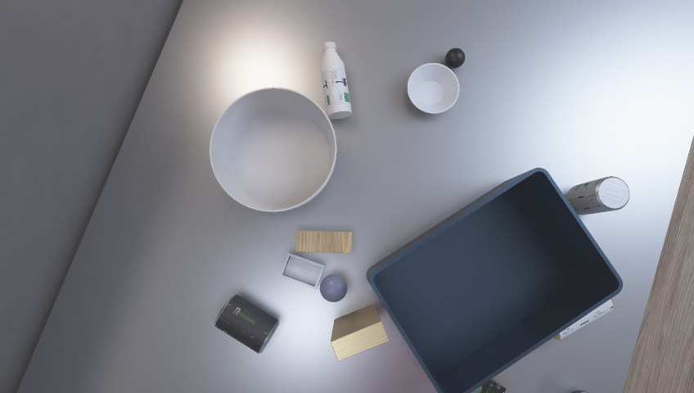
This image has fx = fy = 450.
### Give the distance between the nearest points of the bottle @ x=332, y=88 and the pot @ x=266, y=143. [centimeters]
1.8

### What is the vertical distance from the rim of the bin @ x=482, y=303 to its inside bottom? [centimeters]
14.2

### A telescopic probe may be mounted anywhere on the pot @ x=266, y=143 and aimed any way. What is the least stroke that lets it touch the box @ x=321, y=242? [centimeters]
4.6

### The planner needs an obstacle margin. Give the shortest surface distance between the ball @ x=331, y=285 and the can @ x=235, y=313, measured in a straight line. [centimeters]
9.9

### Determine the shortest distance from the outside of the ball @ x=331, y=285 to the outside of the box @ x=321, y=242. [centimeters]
4.3

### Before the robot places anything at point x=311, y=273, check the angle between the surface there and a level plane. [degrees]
0

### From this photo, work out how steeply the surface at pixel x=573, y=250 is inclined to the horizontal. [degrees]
90

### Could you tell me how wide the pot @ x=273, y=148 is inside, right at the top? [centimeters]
24.3

